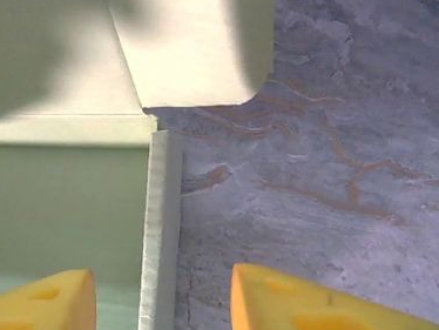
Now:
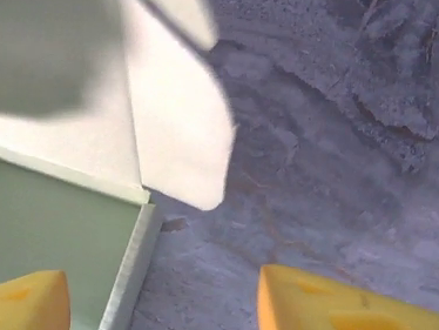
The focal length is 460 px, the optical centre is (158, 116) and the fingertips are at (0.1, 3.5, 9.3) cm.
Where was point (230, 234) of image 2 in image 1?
[290, 171]
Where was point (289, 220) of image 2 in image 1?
[363, 135]
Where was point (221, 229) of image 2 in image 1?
[276, 168]
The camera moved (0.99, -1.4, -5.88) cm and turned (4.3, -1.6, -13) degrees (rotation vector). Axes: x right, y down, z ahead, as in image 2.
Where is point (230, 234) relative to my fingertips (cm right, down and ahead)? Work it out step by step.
In image 1: (290, 171)
Lens distortion: small
Without the rotation = (290, 171) rotated by (-4.3, 1.6, 13) degrees = (286, 237)
Parallax in x = 286 - 230 = 56 px
Pixels from centre = 286 - 158 = 128 px
Depth = (focal length * move right - pixels from centre * move ahead) / parallax = (460 * 0.99 - 128 * (-5.88)) / 56 = (455.4 - (-752.64)) / 56 = 1208.04 / 56 = 21.6 cm
Right of the camera = (x - centre x) * depth / focal length = (230 - 158) * 21.6 / 460 = 3.4 cm
Down from the camera = (y - centre y) * depth / focal length = (234 - 116) * 21.6 / 460 = 5.5 cm
Offset = (right, down, depth) - fingertips = (3.4, 5.5, 21.6) - (0.1, 3.5, 9.3) = (3.3, 2.0, 12.3) cm
Between the fingers? no
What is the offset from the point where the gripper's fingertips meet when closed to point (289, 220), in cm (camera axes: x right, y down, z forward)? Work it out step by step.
In image 1: (363, 135)
Lens distortion: small
Without the rotation = (363, 135) rotated by (-4.3, 1.6, 13) degrees = (367, 218)
Parallax in x = 367 - 289 = 78 px
Pixels from centre = 367 - 158 = 209 px
Depth = (focal length * move right - pixels from centre * move ahead) / parallax = (460 * 0.99 - 209 * (-5.88)) / 78 = (455.4 - (-1228.92)) / 78 = 1684.32 / 78 = 21.6 cm
Right of the camera = (x - centre x) * depth / focal length = (289 - 158) * 21.6 / 460 = 6.2 cm
Down from the camera = (y - centre y) * depth / focal length = (220 - 116) * 21.6 / 460 = 4.9 cm
Offset = (right, down, depth) - fingertips = (6.2, 4.9, 21.6) - (0.1, 3.5, 9.3) = (6.1, 1.4, 12.3) cm
Between the fingers? no
